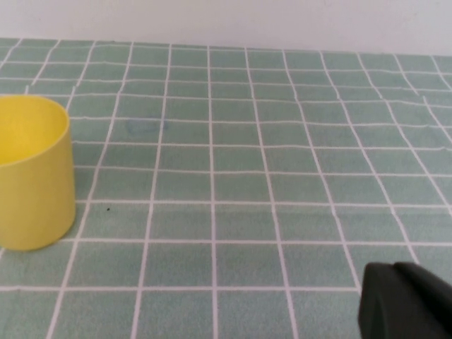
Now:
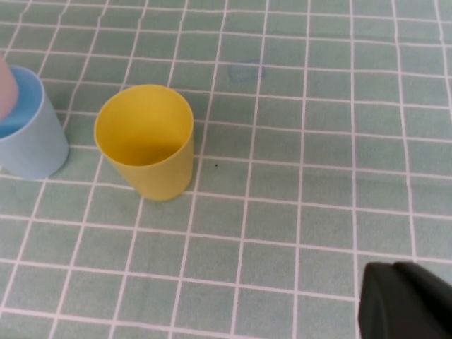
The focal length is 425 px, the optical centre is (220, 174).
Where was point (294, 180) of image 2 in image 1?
[205, 218]
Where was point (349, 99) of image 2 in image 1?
[258, 144]
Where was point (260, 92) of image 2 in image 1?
[163, 141]
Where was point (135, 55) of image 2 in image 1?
hidden
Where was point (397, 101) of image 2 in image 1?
[307, 144]
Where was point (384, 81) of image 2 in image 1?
[291, 129]
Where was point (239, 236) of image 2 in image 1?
[135, 284]
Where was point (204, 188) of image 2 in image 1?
[90, 233]
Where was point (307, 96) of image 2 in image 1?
[214, 143]
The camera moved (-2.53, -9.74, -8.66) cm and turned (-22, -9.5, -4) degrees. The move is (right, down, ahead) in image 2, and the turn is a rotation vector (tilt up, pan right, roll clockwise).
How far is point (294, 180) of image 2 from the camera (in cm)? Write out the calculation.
Match in image 1: (205, 218)
Lens distortion: small
Without the rotation = (205, 218) rotated by (22, 9.5, 4) degrees = (280, 52)
Shift in y = 52 − 180 = -128 px
Pixels from centre = 52 − 174 = -122 px
Depth = (focal length × move down − pixels from centre × move ahead) / shift = (425 × (-9.74) − (-122) × (-8.66)) / (-128) = (-4139.5 − 1056.52) / (-128) = -5196.02 / (-128) = 40.6 cm
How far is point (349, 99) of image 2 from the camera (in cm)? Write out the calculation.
Match in image 1: (258, 144)
Lens distortion: small
Without the rotation = (258, 144) rotated by (22, 9.5, 4) degrees = (349, -32)
Shift in y = -32 − 99 = -131 px
Pixels from centre = -32 − 174 = -206 px
Depth = (focal length × move down − pixels from centre × move ahead) / shift = (425 × (-9.74) − (-206) × (-8.66)) / (-131) = (-4139.5 − 1783.96) / (-131) = -5923.46 / (-131) = 45.2 cm
